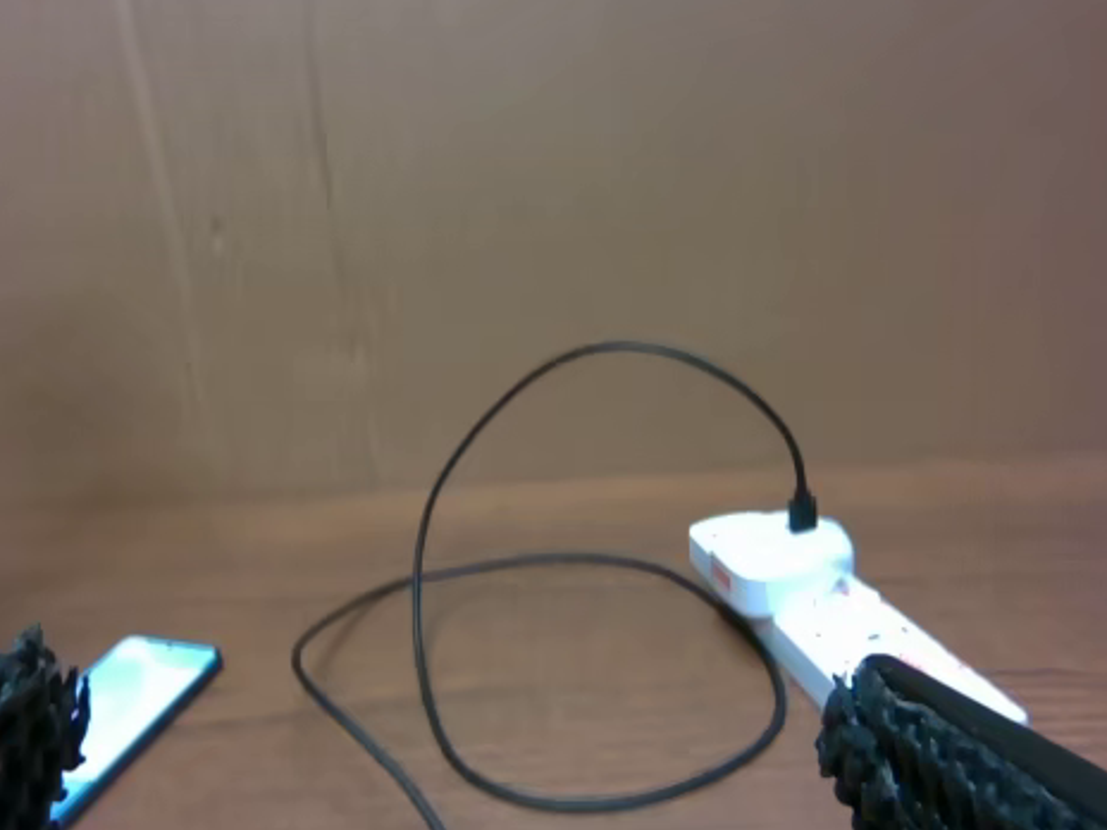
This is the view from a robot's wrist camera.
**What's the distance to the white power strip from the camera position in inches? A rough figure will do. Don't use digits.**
fifteen inches

